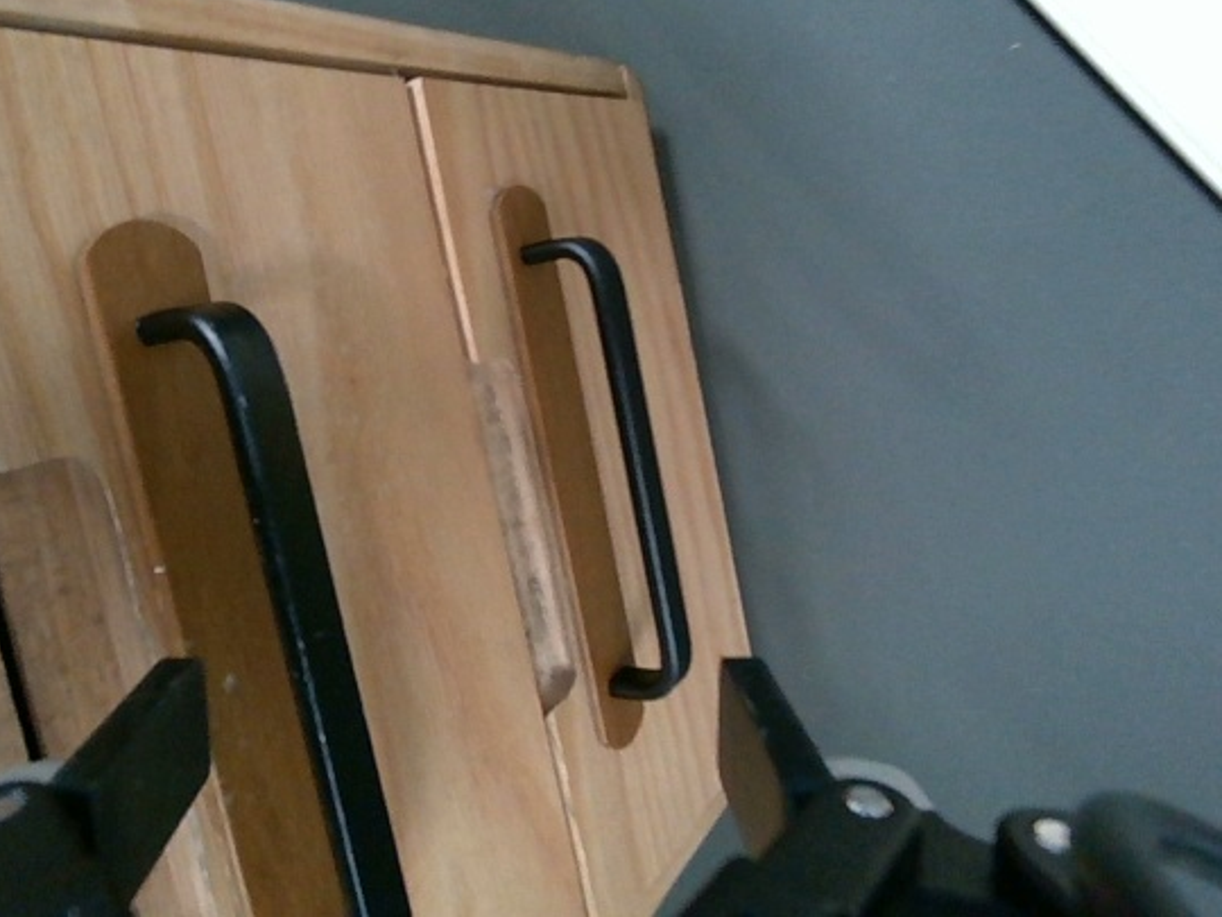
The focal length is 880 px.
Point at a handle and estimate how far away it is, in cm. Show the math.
Location: (234, 340)
Edges: (193, 305), (399, 864)
Size in pixels = sqrt((399 - 193)**2 + (864 - 305)**2) = 596 px
True size ~ 12.3 cm
Distance = focal length * true size / size in pixels = 880 * 12.3 / 596 = 18.2 cm
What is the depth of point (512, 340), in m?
0.296
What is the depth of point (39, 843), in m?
0.092
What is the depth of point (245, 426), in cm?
16.8
